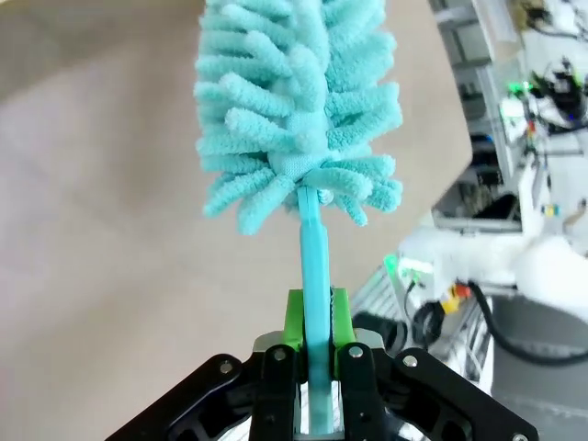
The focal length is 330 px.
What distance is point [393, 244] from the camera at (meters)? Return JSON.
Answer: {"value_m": 0.513}
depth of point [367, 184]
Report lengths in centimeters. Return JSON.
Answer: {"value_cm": 11.1}
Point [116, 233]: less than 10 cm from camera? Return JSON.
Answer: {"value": false}
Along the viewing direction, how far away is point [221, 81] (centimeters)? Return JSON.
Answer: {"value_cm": 10.8}
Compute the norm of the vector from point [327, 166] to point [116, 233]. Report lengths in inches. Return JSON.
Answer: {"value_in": 8.5}
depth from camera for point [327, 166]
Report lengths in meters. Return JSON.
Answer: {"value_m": 0.122}
